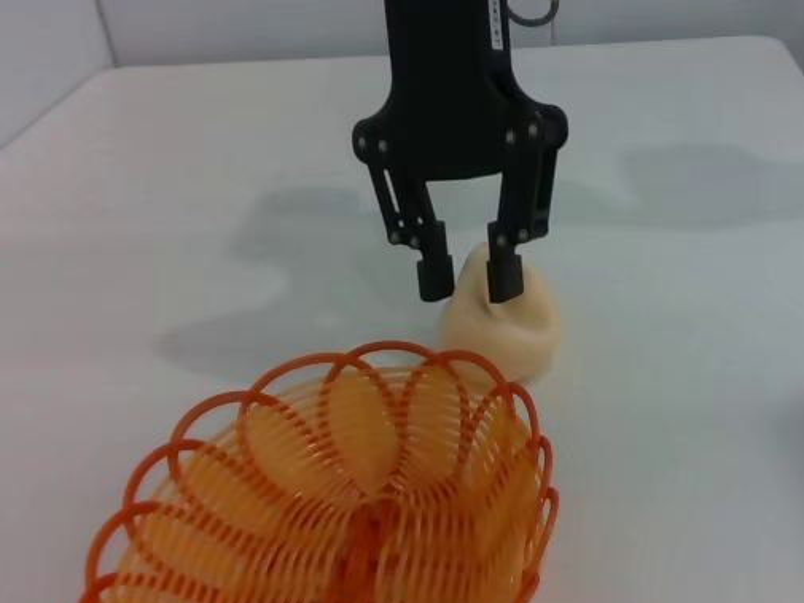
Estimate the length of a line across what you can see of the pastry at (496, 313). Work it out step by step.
Physical size ≈ 5.4 cm
Opposite edges: (454, 293), (560, 343)
Size in pixels = √((560 - 454)² + (343 - 293)²) = 117 px
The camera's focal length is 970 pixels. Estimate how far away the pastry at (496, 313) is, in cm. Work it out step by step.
Depth = focal length × physical size / size in pixels = 970 × 5.4 / 117 = 44.8 cm
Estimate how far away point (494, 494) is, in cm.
33.1
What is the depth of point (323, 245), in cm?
54.8
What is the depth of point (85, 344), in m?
0.474
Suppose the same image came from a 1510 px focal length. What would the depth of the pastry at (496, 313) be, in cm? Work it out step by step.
Depth = focal length × physical size / size in pixels = 1510 × 5.4 / 117 = 69.7 cm
